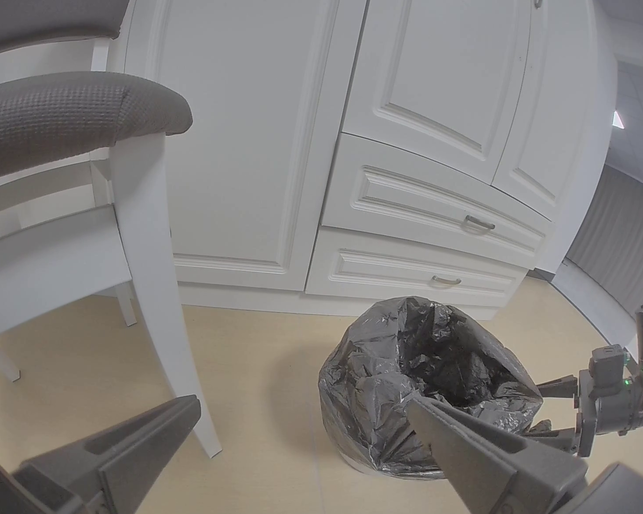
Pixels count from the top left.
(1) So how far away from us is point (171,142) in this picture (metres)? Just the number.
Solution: 0.35
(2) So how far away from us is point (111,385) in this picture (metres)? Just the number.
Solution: 0.29
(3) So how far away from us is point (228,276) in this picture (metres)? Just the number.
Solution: 0.50
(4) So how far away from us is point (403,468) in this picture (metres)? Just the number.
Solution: 0.15
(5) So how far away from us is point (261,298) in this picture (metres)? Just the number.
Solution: 0.56
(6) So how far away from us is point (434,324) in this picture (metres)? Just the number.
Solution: 0.34
